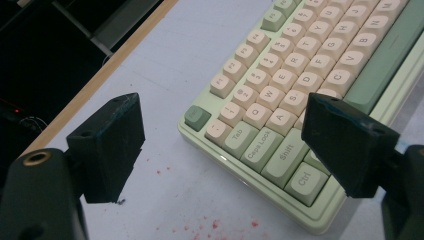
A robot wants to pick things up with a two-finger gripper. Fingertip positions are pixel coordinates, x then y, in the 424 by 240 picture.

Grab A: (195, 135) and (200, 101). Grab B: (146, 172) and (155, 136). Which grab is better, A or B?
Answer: A

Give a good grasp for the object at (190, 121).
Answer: [[192, 142], [200, 96]]

